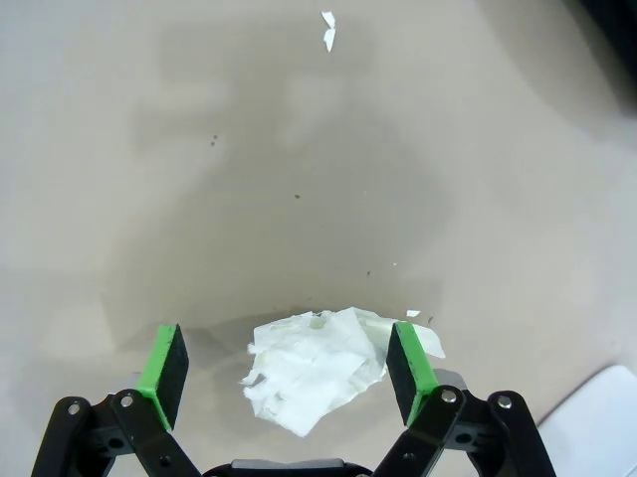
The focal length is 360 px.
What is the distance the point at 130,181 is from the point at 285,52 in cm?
7.4

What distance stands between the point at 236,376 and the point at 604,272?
0.230 metres

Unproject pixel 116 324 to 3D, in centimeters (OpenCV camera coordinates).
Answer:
(-9.1, 3.5, 14.4)

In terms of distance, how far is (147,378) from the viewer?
100 mm

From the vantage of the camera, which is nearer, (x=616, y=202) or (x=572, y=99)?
(x=572, y=99)

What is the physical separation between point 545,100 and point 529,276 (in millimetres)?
91

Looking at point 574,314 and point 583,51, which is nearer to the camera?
point 583,51

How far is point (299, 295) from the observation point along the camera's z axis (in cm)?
15.2

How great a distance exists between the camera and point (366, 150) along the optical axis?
0.133 metres

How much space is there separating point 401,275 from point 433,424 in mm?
80

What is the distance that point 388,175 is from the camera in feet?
0.453

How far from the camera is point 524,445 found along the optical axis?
71 millimetres

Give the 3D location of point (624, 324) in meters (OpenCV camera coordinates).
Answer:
(0.246, 0.062, 0.211)

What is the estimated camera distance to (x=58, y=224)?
0.123 meters

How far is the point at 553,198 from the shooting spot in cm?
15.5

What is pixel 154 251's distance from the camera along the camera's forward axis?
0.443 feet

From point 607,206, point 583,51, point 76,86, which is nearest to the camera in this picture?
point 76,86
